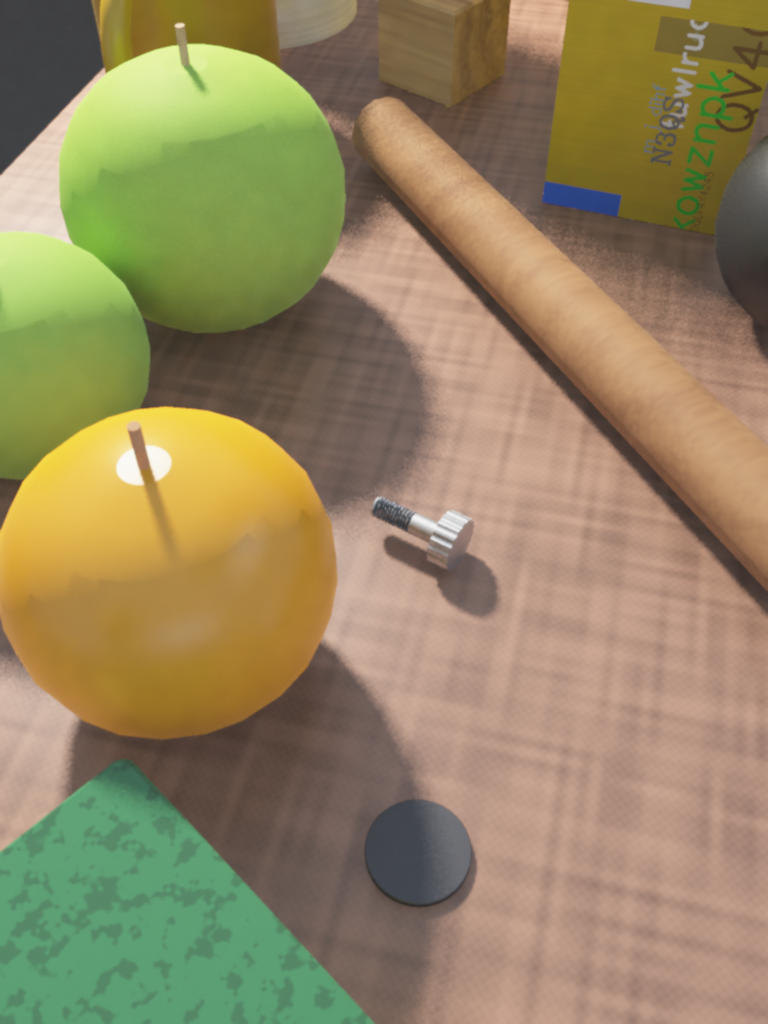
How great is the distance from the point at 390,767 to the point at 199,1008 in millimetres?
73

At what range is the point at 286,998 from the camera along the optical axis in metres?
0.153

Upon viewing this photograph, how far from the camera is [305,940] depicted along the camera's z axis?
191 millimetres

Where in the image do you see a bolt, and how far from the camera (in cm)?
(439, 535), 24.2 cm

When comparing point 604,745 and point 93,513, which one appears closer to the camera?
point 93,513

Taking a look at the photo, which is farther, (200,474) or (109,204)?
(109,204)

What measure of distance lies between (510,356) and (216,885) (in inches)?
7.56

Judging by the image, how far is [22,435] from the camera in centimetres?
23.8

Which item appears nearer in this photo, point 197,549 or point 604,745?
point 197,549

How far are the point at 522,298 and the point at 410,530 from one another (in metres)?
0.090

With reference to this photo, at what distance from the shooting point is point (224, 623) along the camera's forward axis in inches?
7.09

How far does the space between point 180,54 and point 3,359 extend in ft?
0.329

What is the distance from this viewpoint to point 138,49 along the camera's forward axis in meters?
0.358

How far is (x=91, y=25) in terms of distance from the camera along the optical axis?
2.536m

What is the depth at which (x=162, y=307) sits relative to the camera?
281mm

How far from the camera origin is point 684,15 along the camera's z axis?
0.987 feet

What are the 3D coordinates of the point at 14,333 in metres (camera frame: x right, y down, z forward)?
(-0.086, -0.042, 0.229)

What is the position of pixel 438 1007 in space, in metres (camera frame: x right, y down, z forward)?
(0.010, 0.092, 0.183)
